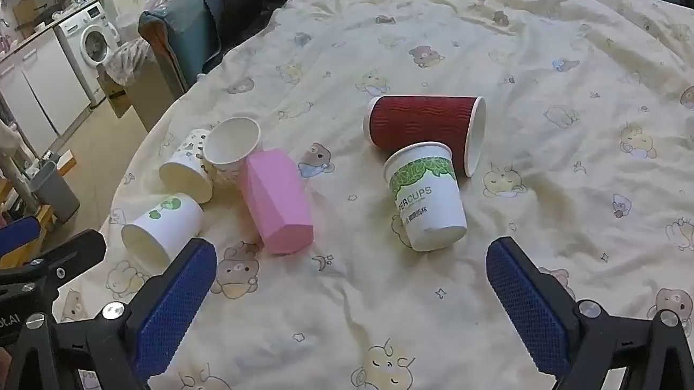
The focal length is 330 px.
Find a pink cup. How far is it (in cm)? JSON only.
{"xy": [270, 183], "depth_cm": 31.3}
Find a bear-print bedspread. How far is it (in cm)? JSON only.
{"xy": [338, 357], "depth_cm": 21.5}
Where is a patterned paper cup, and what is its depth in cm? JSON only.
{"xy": [418, 174], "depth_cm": 28.3}
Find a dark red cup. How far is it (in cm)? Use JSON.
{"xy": [395, 121], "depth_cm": 35.4}
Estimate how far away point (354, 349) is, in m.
0.22
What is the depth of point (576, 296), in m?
0.21
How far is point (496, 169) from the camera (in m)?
0.35
